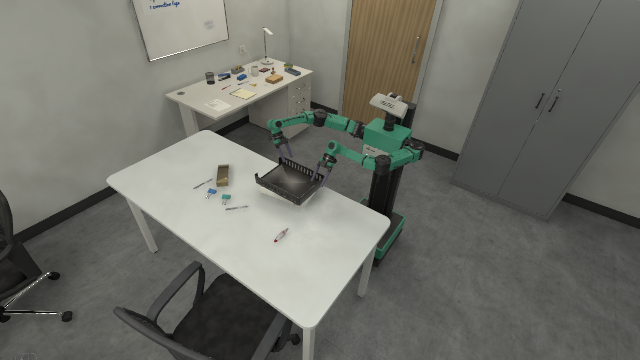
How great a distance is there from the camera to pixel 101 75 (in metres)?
2.51

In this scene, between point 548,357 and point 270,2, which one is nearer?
point 548,357

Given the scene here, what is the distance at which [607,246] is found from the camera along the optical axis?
9.019 ft

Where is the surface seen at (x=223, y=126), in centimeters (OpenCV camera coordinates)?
(-114.1, -63.3, 379.1)

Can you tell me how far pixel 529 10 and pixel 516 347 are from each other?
7.473 feet

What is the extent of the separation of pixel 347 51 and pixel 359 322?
290.4cm

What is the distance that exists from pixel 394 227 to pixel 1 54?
285.5cm

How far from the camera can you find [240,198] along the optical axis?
6.318 ft

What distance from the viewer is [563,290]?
2.40 m

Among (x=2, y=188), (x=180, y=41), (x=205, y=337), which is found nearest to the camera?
(x=205, y=337)

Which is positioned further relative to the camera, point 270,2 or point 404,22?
point 270,2

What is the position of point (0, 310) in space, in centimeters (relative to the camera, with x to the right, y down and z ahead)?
(-192.7, 78.7, 193.4)

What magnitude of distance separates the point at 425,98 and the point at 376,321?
2.39 meters

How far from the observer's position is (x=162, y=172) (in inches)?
82.02

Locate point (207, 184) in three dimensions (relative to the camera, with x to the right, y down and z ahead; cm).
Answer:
(-70.6, 2.8, 201.1)

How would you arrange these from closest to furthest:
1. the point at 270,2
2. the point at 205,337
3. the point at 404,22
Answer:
the point at 205,337
the point at 404,22
the point at 270,2

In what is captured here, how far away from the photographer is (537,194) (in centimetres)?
284.9

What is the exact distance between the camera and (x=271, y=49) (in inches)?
155.21

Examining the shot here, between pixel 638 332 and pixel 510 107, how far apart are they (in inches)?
70.41

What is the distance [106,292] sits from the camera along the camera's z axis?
7.301 ft

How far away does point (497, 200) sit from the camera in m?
3.10

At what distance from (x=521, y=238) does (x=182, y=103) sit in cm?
321.9

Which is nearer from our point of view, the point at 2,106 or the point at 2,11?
the point at 2,11
